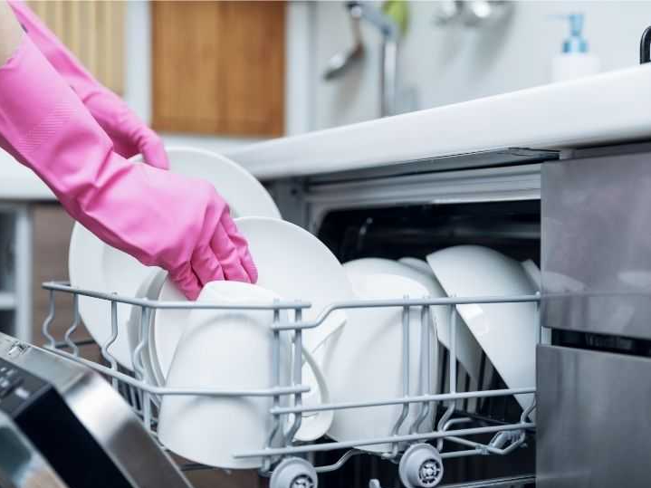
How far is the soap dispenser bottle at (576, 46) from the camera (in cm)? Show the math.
Edges: (575, 12), (575, 78)
Actual size ≈ 10.2 cm
Size in the image = 78 - 12 = 66 px
Focal length ≈ 850 px
Distance = focal length * actual size / size in the image = 850 * 10.2 / 66 = 131.4 cm
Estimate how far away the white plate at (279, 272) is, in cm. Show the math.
Edges: (158, 295), (350, 295)
Actual size ≈ 18.0 cm
Size in the image = 350 - 158 = 192 px
Distance = focal length * actual size / size in the image = 850 * 18.0 / 192 = 79.7 cm
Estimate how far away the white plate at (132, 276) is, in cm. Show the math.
Edges: (246, 169), (86, 330)
Actual size ≈ 26.9 cm
Size in the image = sqrt((246 - 86)^2 + (330 - 169)^2) = 227 px
Distance = focal length * actual size / size in the image = 850 * 26.9 / 227 = 100.7 cm
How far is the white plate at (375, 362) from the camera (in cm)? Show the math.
Edges: (397, 274), (371, 452)
Actual size ≈ 14.6 cm
Size in the image = sqrt((397 - 371)^2 + (452 - 274)^2) = 180 px
Distance = focal length * actual size / size in the image = 850 * 14.6 / 180 = 68.9 cm
